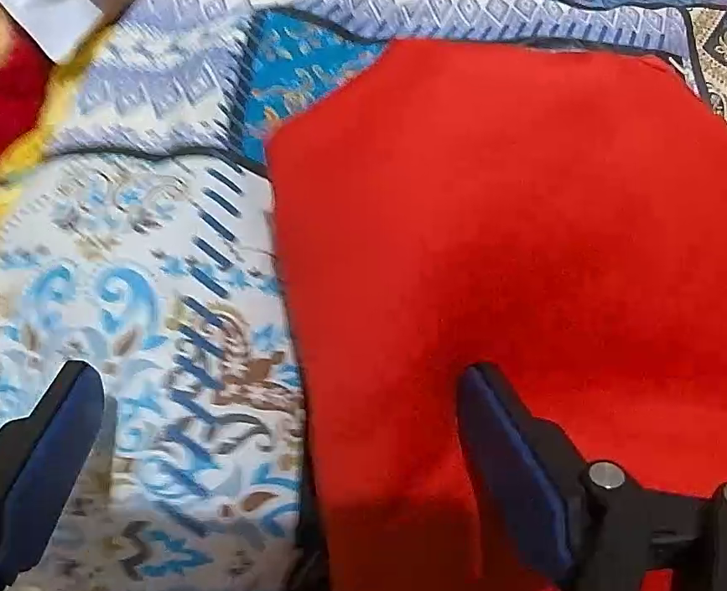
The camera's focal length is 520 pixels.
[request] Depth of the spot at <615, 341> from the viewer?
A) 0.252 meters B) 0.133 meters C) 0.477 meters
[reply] B
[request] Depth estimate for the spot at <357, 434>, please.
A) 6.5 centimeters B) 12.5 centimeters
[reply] B
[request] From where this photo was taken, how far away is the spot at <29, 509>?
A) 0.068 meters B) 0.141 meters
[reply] A
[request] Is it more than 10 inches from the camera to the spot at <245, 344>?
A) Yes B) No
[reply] B
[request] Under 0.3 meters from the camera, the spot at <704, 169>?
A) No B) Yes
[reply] B
